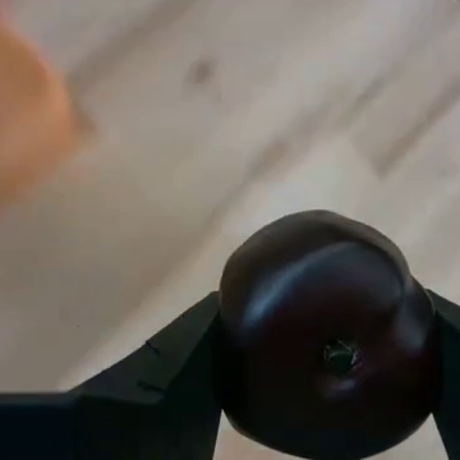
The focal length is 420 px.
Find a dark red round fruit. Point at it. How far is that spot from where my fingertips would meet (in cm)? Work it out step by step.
Where the fingertips would meet: pixel (325, 306), depth ≈ 11.0 cm
Dark red round fruit: pixel (330, 353), depth ≈ 7.9 cm
Forward = object depth - fingertip depth = 7.9 - 11.0 = -3.1 cm
Right of the fingertips ≈ -0.2 cm
Down from the fingertips ≈ 0.4 cm
Straight-line distance = √(forward² + right² + down²) = √((-3.1)² + (-0.2)² + 0.4²) = 3.1 cm
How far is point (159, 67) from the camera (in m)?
0.247
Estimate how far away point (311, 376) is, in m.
0.080
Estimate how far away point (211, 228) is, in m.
0.254
